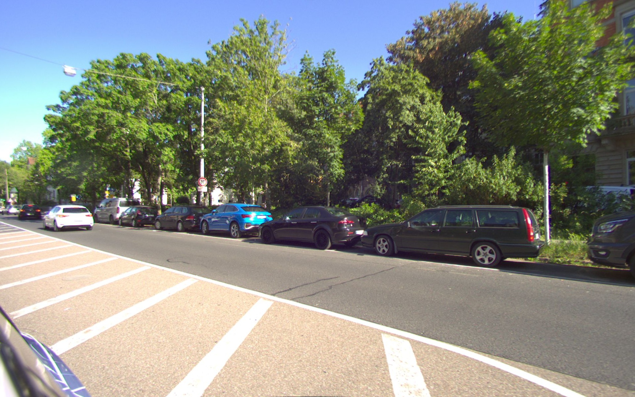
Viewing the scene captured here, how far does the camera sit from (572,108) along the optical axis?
8262 millimetres

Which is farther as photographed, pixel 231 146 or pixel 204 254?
pixel 231 146

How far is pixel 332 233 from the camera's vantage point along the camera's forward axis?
1051 cm

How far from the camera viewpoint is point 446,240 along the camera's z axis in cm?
823

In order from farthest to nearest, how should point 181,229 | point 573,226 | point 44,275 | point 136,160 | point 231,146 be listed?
point 136,160, point 181,229, point 231,146, point 573,226, point 44,275

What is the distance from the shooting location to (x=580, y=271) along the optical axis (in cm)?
811

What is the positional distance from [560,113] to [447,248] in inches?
198

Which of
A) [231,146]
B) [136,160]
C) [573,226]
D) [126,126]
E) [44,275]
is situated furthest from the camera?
[136,160]

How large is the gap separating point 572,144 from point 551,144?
894 millimetres

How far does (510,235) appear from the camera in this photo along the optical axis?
7467 mm

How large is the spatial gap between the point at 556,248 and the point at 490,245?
2.80m

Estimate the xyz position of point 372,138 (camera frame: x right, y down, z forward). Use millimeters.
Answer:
(3728, -3554, 20354)

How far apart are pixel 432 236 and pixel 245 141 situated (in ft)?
42.3

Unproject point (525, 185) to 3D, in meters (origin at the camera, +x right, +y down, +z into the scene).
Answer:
(8.67, -0.48, 13.44)

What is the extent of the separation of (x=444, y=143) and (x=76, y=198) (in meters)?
53.9

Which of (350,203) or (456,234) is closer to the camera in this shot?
(456,234)

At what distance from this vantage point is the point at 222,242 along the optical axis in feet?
50.6

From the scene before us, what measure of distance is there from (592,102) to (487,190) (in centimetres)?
529

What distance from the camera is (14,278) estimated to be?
7.26 m

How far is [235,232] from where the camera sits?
14.8m

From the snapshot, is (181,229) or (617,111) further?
(181,229)

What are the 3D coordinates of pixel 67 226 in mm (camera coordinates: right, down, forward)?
(-12905, 1480, 17361)

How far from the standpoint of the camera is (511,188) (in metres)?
12.9
